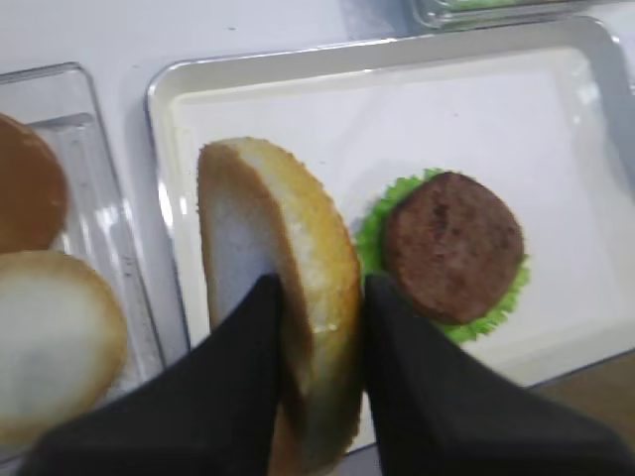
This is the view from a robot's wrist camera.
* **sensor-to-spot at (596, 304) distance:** 365 mm.
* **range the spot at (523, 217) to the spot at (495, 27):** 143 mm.
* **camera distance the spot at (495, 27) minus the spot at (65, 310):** 116 mm.
